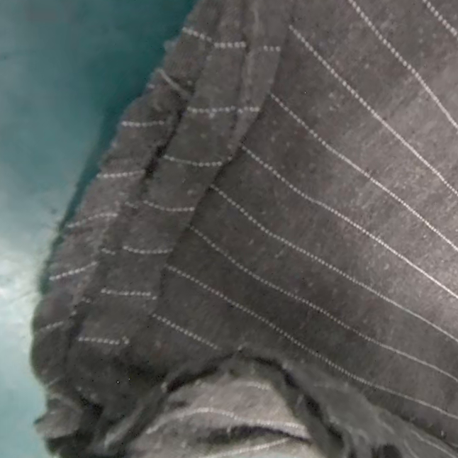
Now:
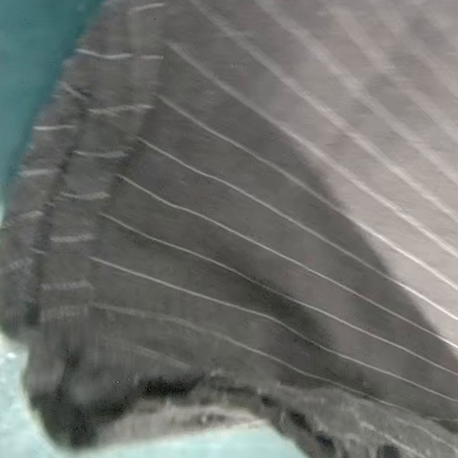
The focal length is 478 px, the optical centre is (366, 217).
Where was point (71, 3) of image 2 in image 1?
out of view
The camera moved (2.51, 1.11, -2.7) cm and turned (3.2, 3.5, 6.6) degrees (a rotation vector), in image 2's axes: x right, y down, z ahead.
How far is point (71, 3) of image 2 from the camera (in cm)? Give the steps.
In image 1: out of view, so can't triangulate
Depth by eye: about 11.0 cm
